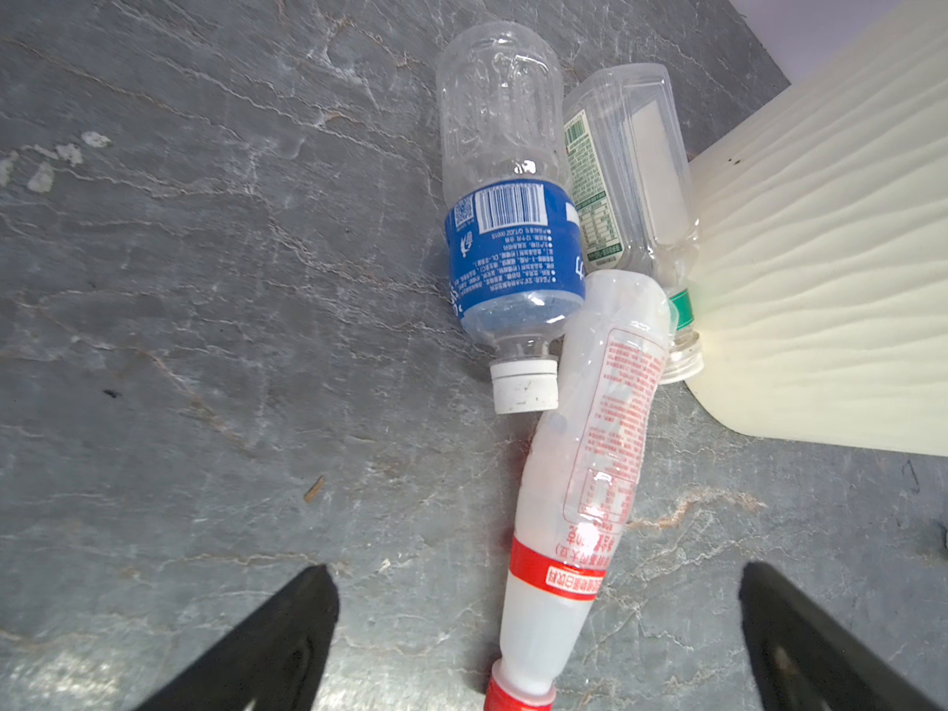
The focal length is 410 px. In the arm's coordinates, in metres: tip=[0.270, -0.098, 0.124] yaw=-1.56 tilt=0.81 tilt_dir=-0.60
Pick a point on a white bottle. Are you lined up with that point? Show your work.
White bottle: pixel (579, 478)
Spot straight below the gripper: (397, 514)
Offset right in the image: about 0.065 m
Offset up in the image: about 0.016 m
Image right, in the arm's axes = (cos(yaw), sin(yaw)) = (cos(-1.56), sin(-1.56)) = (0.011, -1.000)
Image up, in the arm's axes = (-sin(yaw), cos(yaw)) = (1.000, 0.011)
Move = offset right * image right + offset up * image up = 0.065 * (0.011, -1.000) + 0.016 * (1.000, 0.011) = (0.017, -0.065) m
New position = tip + move = (0.270, -0.098) + (0.017, -0.065) = (0.287, -0.163) m
Length of the move = sqrt(0.017^2 + (-0.065)^2) = 0.067 m
Lined up (within 0.02 m)? 0.067 >= 0.02, so no
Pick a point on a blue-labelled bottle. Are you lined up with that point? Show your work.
Blue-labelled bottle: pixel (511, 223)
Spot straight below the gripper: (397, 514)
Offset right in the image: about 0.024 m
Offset up in the image: about 0.114 m
Image right, in the arm's axes = (cos(yaw), sin(yaw)) = (cos(-1.56), sin(-1.56)) = (0.011, -1.000)
Image up, in the arm's axes = (-sin(yaw), cos(yaw)) = (1.000, 0.011)
Move = offset right * image right + offset up * image up = 0.024 * (0.011, -1.000) + 0.114 * (1.000, 0.011) = (0.114, -0.023) m
New position = tip + move = (0.270, -0.098) + (0.114, -0.023) = (0.384, -0.121) m
Length of the move = sqrt(0.114^2 + (-0.023)^2) = 0.116 m
Lined up (within 0.02 m)? 0.116 >= 0.02, so no
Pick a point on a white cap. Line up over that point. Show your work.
White cap: pixel (527, 377)
Spot straight below the gripper: (397, 514)
Offset right in the image: about 0.041 m
Offset up in the image: about 0.058 m
Image right, in the arm's axes = (cos(yaw), sin(yaw)) = (cos(-1.56), sin(-1.56)) = (0.011, -1.000)
Image up, in the arm's axes = (-sin(yaw), cos(yaw)) = (1.000, 0.011)
Move = offset right * image right + offset up * image up = 0.041 * (0.011, -1.000) + 0.058 * (1.000, 0.011) = (0.058, -0.040) m
New position = tip + move = (0.270, -0.098) + (0.058, -0.040) = (0.328, -0.138) m
Length of the move = sqrt(0.058^2 + (-0.040)^2) = 0.070 m
Already lined up (within 0.02 m)? 0.070 >= 0.02, so no
